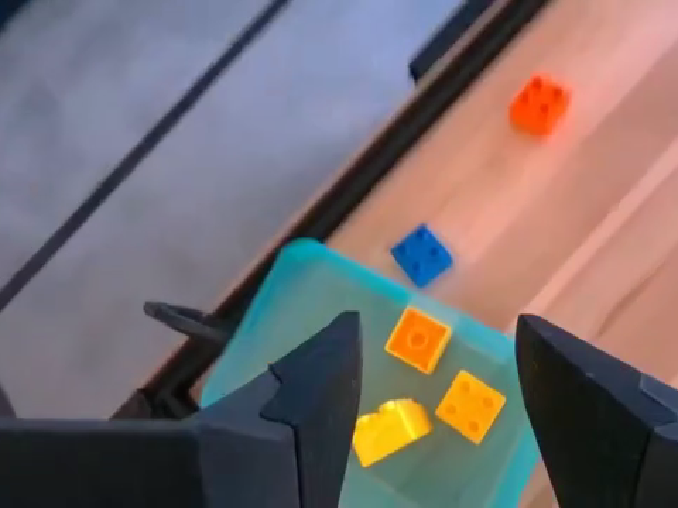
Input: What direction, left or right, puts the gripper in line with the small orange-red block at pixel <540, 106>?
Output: right
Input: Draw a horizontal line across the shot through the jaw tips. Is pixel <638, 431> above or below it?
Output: below
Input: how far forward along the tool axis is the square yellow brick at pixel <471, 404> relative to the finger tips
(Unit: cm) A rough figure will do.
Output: 13 centimetres
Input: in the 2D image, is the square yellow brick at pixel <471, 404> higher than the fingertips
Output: no
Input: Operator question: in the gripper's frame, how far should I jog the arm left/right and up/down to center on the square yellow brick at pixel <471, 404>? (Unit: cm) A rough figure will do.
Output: right by 3 centimetres, down by 12 centimetres
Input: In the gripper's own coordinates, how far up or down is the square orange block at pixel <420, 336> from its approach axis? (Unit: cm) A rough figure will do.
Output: down by 9 centimetres
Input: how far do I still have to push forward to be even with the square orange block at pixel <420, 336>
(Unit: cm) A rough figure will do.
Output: 16 centimetres
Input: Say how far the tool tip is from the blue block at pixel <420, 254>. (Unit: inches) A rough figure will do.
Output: 8 inches
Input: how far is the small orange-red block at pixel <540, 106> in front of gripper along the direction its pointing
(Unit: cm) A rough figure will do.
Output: 25 centimetres
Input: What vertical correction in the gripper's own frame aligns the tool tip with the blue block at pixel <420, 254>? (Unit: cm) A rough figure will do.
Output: down by 5 centimetres
